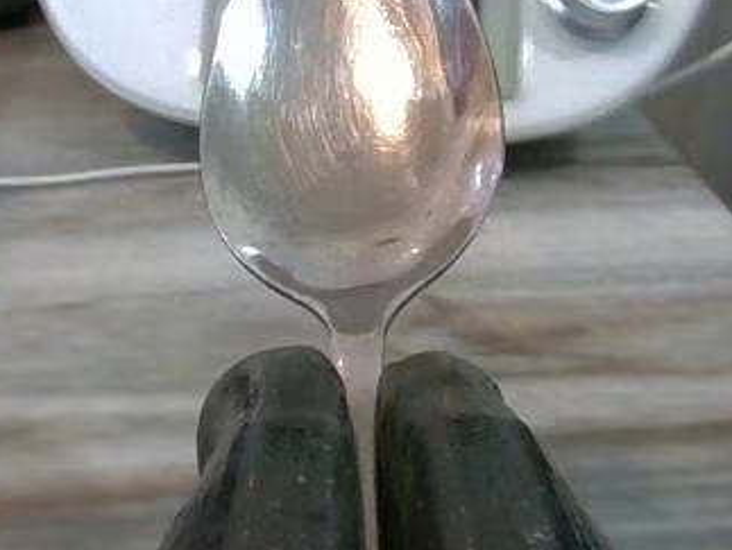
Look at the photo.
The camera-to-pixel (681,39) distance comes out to 35.8cm.
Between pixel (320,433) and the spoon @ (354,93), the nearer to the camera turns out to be pixel (320,433).
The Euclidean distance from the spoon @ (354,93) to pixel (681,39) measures 27.2cm.
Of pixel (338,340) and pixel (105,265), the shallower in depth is pixel (338,340).
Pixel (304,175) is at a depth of 12.2cm.
